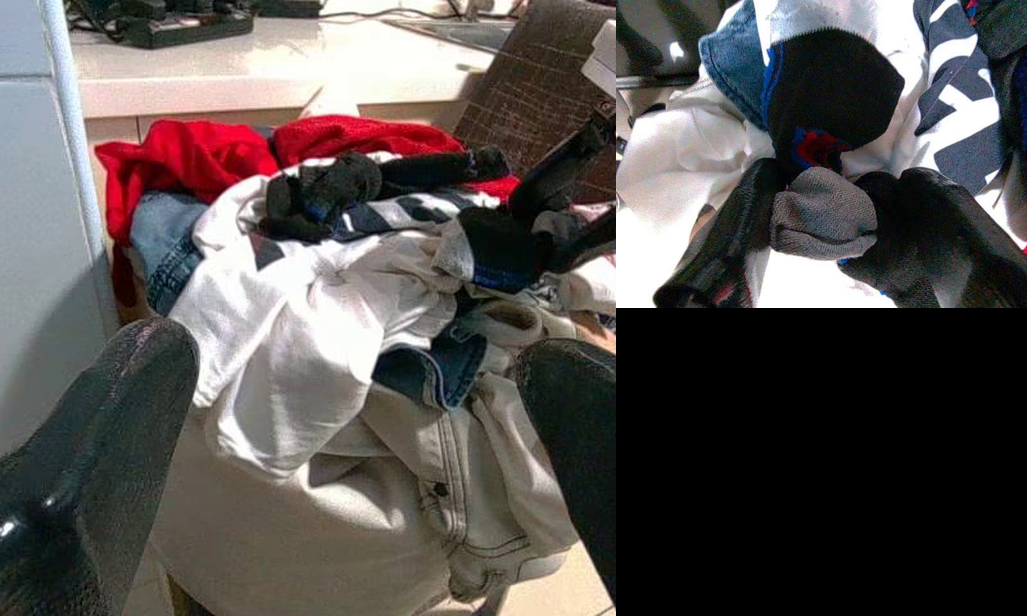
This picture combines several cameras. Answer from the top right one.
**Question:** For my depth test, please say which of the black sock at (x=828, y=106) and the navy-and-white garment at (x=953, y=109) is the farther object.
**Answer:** the navy-and-white garment

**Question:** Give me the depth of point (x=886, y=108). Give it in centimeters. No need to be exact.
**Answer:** approx. 11 centimeters

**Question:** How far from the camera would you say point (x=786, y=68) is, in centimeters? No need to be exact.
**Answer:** approx. 9 centimeters

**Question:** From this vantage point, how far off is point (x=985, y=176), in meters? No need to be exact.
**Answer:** approx. 0.11 meters

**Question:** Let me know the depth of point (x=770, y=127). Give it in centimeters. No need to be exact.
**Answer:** approx. 10 centimeters

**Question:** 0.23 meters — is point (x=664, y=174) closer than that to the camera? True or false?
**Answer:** true

